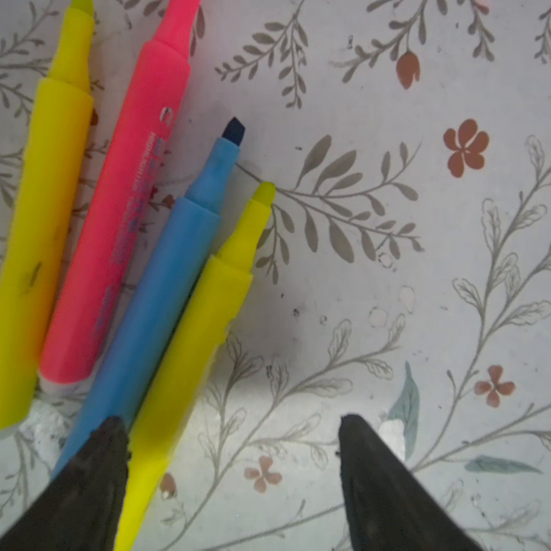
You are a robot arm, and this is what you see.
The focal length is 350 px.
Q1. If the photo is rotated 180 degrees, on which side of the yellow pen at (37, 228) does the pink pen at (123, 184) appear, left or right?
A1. left

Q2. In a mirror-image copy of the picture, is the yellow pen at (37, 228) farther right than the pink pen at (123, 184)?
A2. yes

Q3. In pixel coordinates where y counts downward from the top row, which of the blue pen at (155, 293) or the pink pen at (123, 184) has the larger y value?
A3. the blue pen

